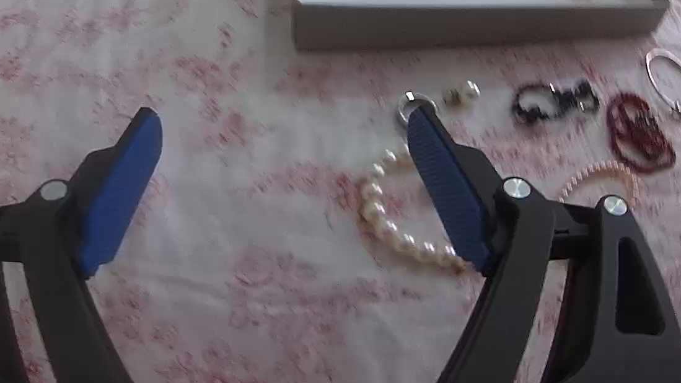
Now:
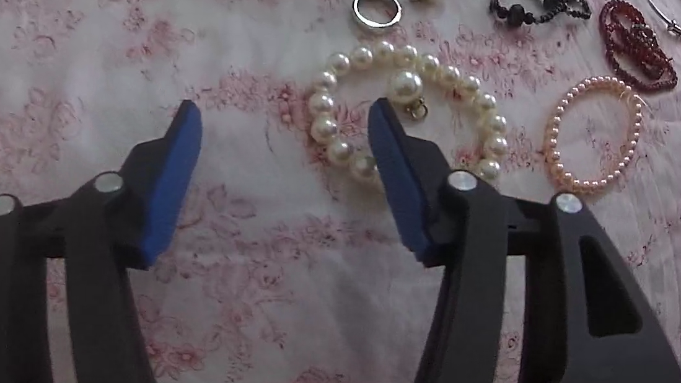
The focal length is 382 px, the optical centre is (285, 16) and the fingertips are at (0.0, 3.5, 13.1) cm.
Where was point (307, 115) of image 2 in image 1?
[360, 200]
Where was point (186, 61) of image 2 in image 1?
[258, 151]
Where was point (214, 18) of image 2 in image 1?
[281, 114]
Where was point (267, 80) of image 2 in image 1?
[327, 170]
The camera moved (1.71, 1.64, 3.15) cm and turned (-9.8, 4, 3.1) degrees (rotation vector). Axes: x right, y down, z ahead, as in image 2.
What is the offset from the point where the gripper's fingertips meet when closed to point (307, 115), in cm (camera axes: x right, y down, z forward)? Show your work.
Same point in image 1: (360, 200)
Lens distortion: too large to triangulate
Depth ≈ 13.2 cm
Right of the camera = (x - centre x) · depth / focal length = (307 - 285) · 13.2 / 382 = 0.8 cm
Down from the camera = (y - centre y) · depth / focal length = (115 - 16) · 13.2 / 382 = 3.4 cm
From the fingertips = (right, down, depth) - fingertips = (0.8, 3.4, 13.2) - (0.0, 3.5, 13.1) = (0.8, -0.1, 0.1) cm
Between the fingers? yes
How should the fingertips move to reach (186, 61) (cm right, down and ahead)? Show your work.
Same point in image 1: (258, 151)
Lens distortion: small
Corrected for the turn = (258, 151) rotated by (9.8, -4, -3.1) degrees = (238, 84)
Disparity in x = 238 - 186 = 52 px
Pixels from centre = 238 - 285 = -47 px
Depth = (focal length · move right - pixels from centre · move ahead) / disparity = (382 · 1.71 - (-47) · 3.15) / 52 = (653.22 - (-148.05)) / 52 = 801.27 / 52 = 15.4 cm
Right of the camera = (x - centre x) · depth / focal length = (186 - 285) · 15.4 / 382 = -4.0 cm
Down from the camera = (y - centre y) · depth / focal length = (61 - 16) · 15.4 / 382 = 1.8 cm
From the fingertips = (right, down, depth) - fingertips = (-4.0, 1.8, 15.4) - (0.0, 3.5, 13.1) = (-4.0, -1.7, 2.3) cm
Between the fingers? no
